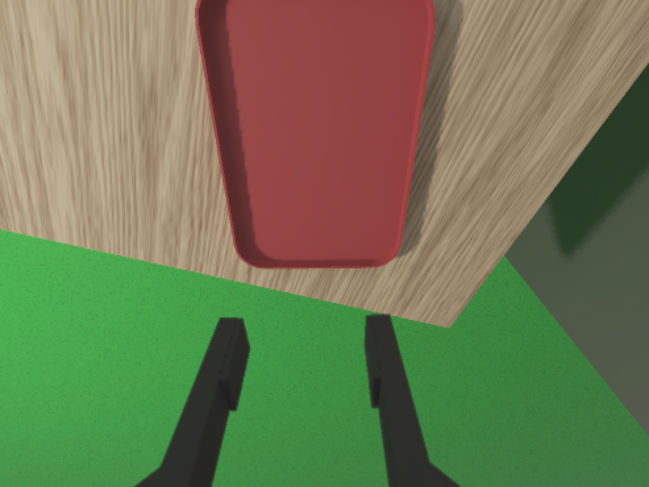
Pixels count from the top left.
Operator: What is the distance between the camera and the tray at [316, 119]? [meters] A rough figure will do.
Robot: 0.3 m
Operator: What is the distance between the camera and the spot at pixel [152, 270]? [meters] A rough figure will do.
Robot: 1.4 m
Operator: What is the distance between the camera and the spot at pixel [195, 236]? [meters] A rough figure will do.
Robot: 0.4 m
